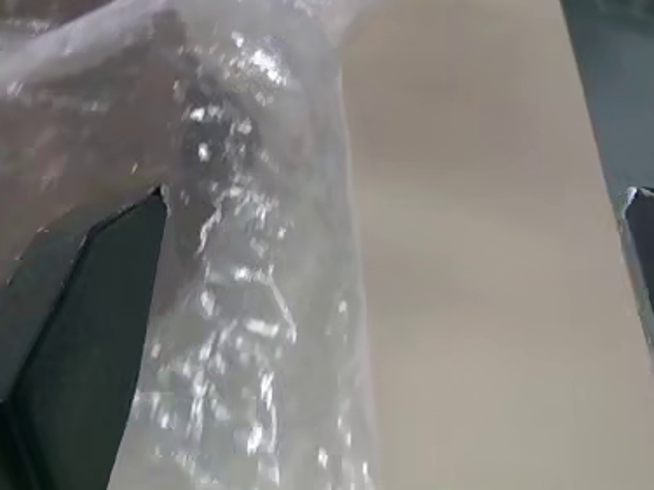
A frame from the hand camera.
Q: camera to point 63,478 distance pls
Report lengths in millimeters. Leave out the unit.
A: 69
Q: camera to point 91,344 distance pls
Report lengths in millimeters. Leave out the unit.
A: 75
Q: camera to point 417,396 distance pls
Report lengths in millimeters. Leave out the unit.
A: 172
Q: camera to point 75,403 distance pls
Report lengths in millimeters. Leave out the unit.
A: 71
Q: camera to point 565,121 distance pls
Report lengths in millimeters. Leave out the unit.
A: 239
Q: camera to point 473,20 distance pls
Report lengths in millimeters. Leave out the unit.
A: 260
